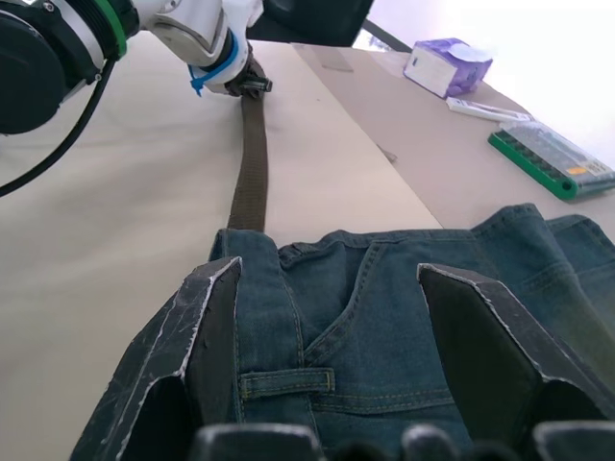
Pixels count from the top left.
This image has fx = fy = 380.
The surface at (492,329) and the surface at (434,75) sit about 63.8 centimetres from each other.
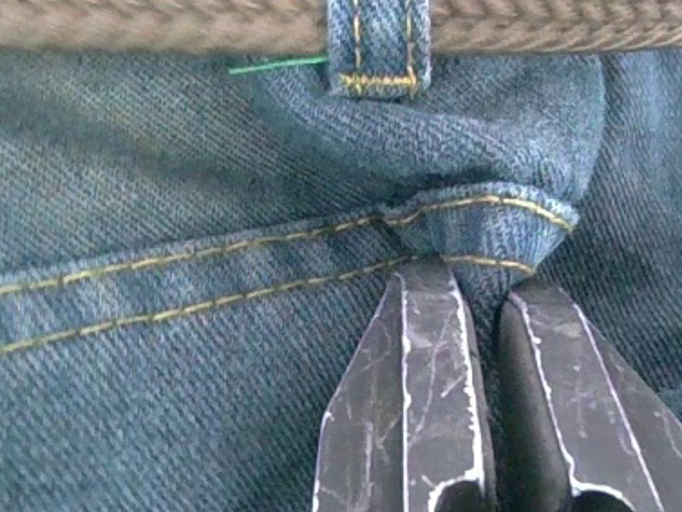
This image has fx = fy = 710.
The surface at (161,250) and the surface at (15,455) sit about 2.8 centimetres from each other.
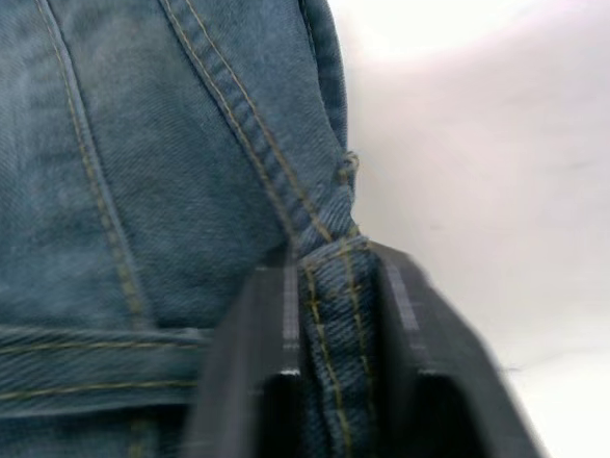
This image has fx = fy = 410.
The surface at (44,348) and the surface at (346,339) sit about 5.6 centimetres from each other.
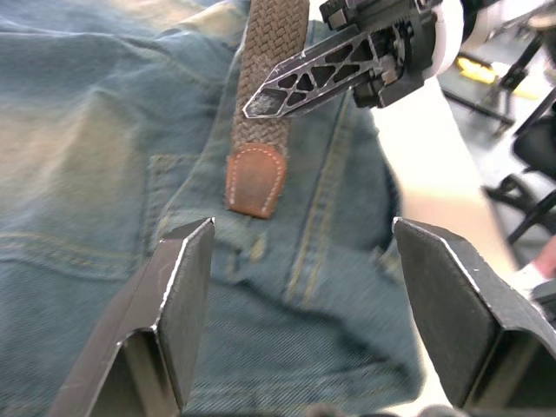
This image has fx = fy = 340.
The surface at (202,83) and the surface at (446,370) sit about 24.8 centimetres from each other.
